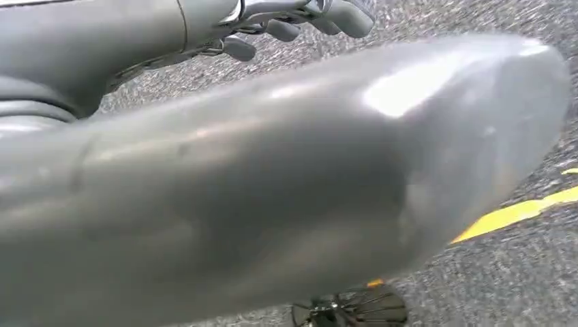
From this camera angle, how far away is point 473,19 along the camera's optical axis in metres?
0.48

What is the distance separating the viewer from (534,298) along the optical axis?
412mm

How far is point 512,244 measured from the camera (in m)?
0.43

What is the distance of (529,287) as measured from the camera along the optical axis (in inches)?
16.33

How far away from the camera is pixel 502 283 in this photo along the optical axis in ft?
1.39

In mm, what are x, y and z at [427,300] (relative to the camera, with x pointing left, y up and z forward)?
(-205, -209, 447)

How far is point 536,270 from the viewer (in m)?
0.42

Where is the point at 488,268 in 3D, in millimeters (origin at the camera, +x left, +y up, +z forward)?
(-290, -154, 431)

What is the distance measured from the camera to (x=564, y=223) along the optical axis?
41.6 cm

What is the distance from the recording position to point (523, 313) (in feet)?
1.35

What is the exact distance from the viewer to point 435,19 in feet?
1.64
